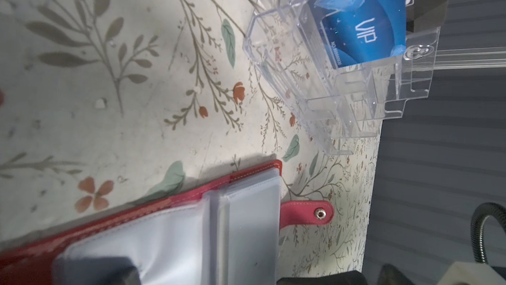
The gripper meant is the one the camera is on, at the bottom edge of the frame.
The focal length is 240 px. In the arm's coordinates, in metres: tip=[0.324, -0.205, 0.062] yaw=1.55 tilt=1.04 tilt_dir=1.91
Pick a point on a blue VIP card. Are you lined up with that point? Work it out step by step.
Blue VIP card: at (358, 14)
Going straight down, the gripper lands at: (188, 245)
Gap right in the picture ≈ 0.102 m
Gap up in the picture ≈ 0.114 m
Picture right, in the arm's axes = (cos(yaw), sin(yaw)) = (cos(1.55), sin(1.55)) = (0.021, 1.000)
Picture up, in the arm's axes = (-sin(yaw), cos(yaw)) = (-1.000, 0.021)
Move = gap right × picture right + gap up × picture up = 0.102 × (0.021, 1.000) + 0.114 × (-1.000, 0.021) = (-0.112, 0.104) m
New position = tip + move = (0.324, -0.205) + (-0.112, 0.104) = (0.212, -0.101) m
Distance to move = √((-0.112)² + 0.104²) = 0.153 m
Lined up (within 0.02 m)? 0.153 ≥ 0.02, so no
